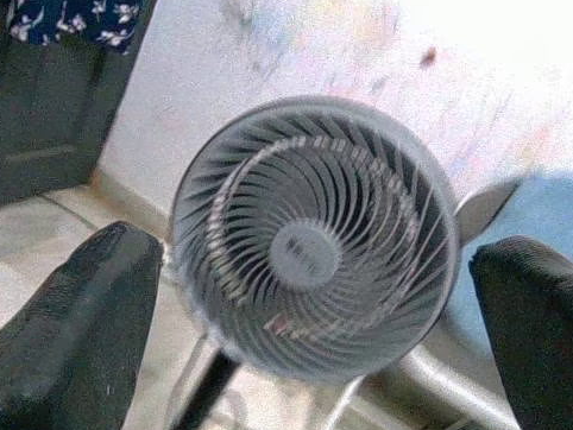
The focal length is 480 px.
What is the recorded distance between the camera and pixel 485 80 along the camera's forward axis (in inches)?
45.03

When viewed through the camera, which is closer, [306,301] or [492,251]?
[492,251]

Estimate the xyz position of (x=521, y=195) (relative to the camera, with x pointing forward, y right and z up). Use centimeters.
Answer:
(111.1, 53.1, 4.4)

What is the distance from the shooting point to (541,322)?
3.10 inches

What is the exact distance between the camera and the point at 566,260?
0.086 meters

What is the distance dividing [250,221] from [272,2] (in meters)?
0.965

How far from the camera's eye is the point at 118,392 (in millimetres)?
77

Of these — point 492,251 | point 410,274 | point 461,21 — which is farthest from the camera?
point 461,21

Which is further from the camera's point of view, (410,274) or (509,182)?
(509,182)

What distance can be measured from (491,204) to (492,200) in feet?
0.040

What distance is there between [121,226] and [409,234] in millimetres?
348

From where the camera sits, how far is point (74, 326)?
0.062 meters

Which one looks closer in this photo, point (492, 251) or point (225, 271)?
point (492, 251)

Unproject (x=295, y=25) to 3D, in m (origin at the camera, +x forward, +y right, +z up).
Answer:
(1.242, 0.022, 0.478)

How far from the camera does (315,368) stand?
44.8 cm

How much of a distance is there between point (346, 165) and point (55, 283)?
35.9 cm

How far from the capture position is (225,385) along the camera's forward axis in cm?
64.6

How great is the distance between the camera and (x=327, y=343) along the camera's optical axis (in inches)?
17.53

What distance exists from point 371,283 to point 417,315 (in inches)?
1.86

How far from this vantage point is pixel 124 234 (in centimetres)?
8.8

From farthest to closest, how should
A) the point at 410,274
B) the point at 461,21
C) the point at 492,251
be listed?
the point at 461,21 → the point at 410,274 → the point at 492,251

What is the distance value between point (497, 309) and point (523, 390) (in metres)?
0.015

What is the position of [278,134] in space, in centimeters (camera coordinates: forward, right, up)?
(41.8, -0.7, 6.8)
